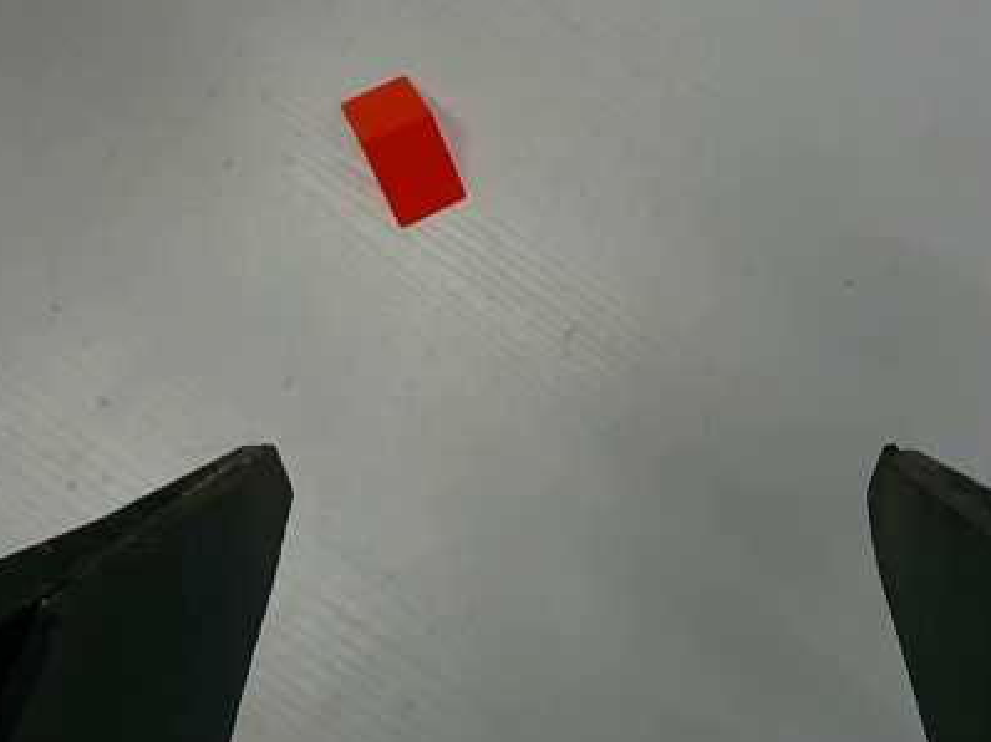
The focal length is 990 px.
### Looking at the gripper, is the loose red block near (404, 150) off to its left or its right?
left

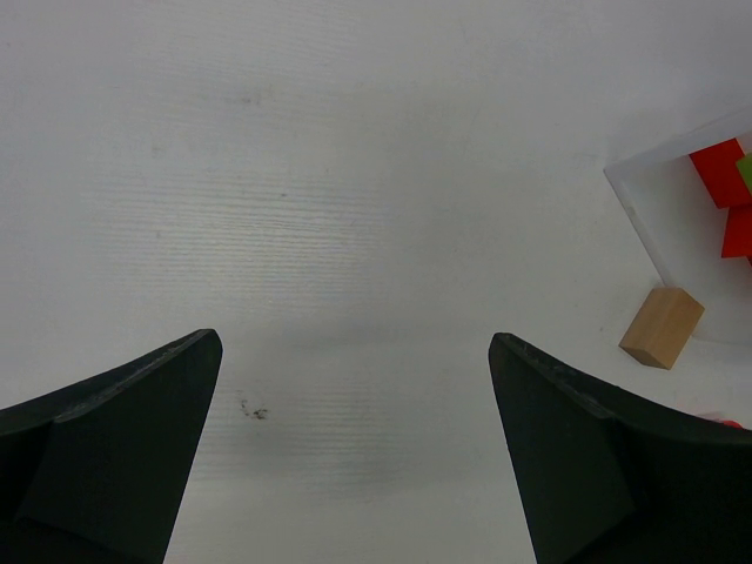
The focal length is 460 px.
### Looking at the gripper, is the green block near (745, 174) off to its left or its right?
right

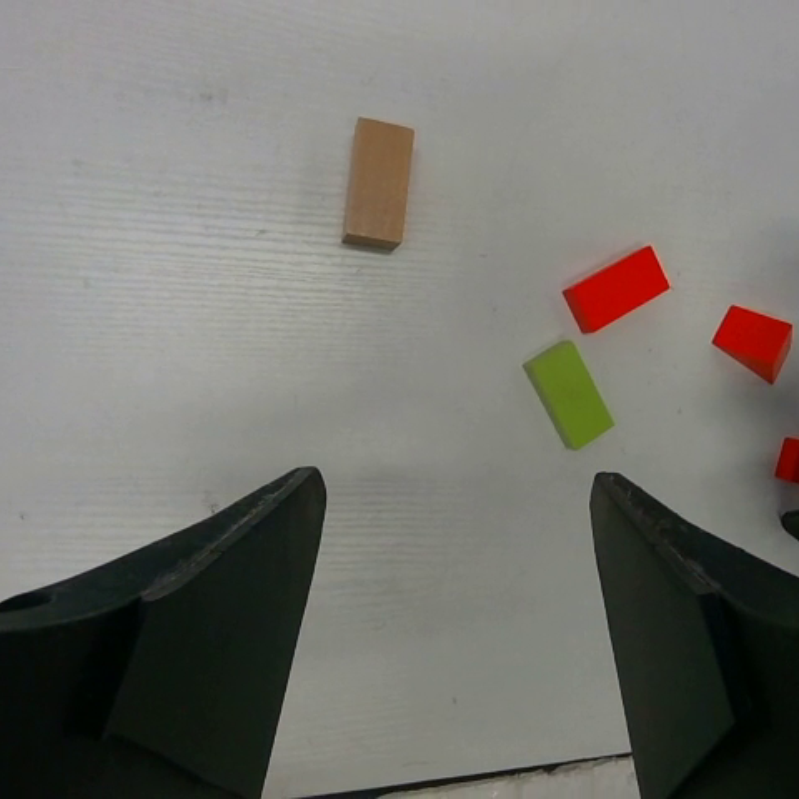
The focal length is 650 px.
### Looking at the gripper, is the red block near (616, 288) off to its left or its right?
right

